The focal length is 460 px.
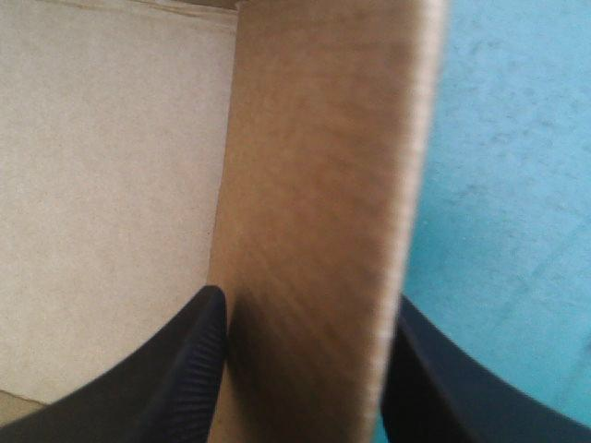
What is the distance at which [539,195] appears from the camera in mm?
158

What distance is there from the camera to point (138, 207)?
0.18 meters

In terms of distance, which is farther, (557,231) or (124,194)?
(124,194)

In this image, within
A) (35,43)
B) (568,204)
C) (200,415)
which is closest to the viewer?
(200,415)

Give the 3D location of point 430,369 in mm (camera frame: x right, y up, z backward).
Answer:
(24, -30, -81)

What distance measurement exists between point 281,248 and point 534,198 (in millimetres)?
104

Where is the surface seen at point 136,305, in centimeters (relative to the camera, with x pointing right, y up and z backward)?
(-6.5, -4.3, -18.9)

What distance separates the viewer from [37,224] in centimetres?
19.0

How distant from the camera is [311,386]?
0.281ft

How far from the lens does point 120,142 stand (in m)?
0.18

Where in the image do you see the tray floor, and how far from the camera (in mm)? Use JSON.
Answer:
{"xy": [110, 166], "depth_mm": 181}

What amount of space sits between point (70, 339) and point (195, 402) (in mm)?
131

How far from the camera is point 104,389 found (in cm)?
7.3

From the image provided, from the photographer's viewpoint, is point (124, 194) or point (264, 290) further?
point (124, 194)

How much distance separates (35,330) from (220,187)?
0.11 m

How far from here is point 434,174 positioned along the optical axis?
0.16 m

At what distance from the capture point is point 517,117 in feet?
0.51
